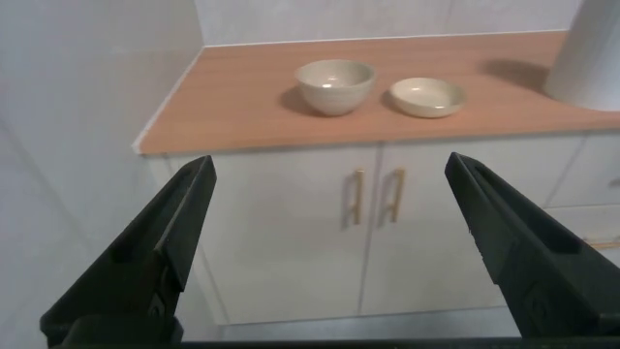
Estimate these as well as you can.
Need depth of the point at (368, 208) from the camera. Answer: About 67.7 cm from the camera.
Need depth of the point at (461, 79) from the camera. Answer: About 72.8 cm from the camera.
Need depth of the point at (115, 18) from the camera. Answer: About 48.0 cm from the camera.
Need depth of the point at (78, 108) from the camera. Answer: About 40.0 cm from the camera.
